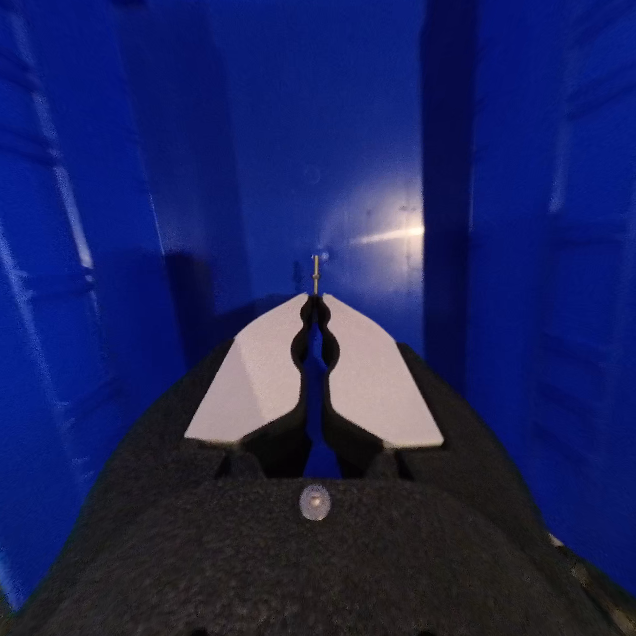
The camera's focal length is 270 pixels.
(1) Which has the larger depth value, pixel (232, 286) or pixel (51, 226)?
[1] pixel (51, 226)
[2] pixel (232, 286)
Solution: 2
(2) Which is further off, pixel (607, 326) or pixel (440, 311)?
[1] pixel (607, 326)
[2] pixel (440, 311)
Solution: 2
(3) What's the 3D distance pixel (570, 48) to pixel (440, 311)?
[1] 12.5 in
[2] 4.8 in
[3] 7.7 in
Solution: 2
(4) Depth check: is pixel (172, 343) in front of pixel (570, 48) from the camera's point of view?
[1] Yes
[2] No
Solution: 2
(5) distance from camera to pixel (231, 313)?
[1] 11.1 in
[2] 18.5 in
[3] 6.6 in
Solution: 3
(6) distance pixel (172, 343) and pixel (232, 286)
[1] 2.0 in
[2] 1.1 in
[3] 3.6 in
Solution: 1
